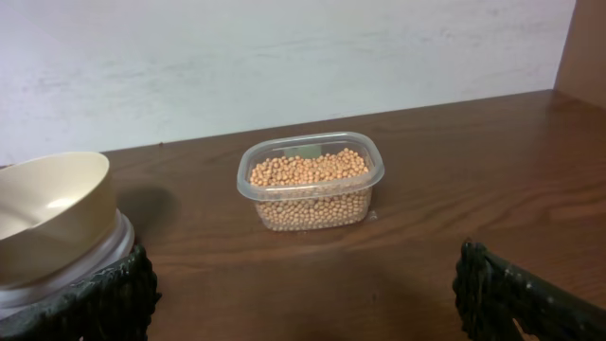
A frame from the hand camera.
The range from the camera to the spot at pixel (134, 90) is 0.551 m.
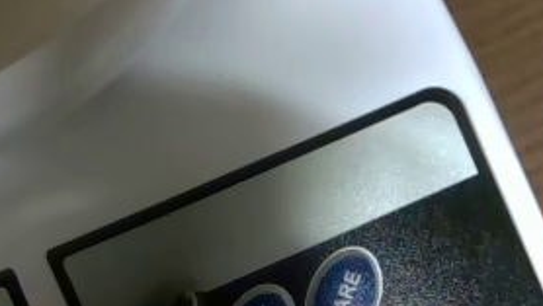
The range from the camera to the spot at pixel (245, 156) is 0.099 m.
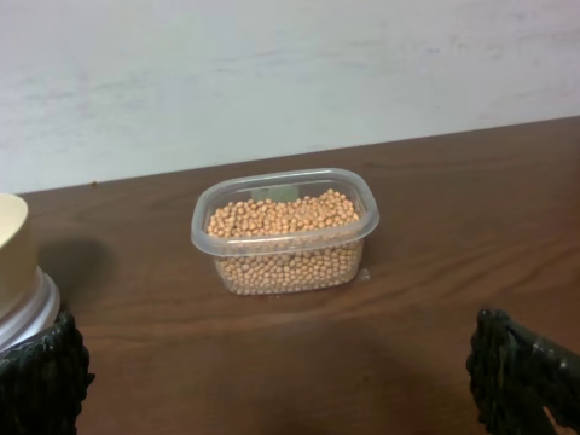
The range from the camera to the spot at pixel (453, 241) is 0.402 m.
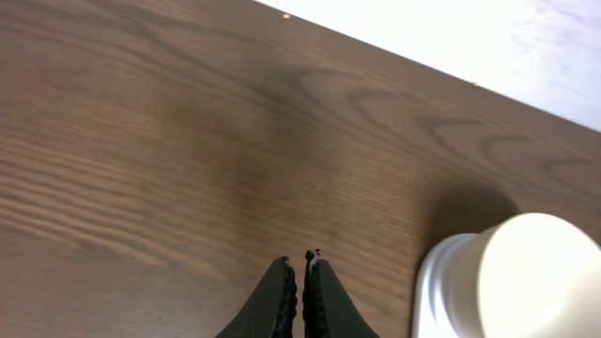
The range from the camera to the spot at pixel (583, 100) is 0.450 m.
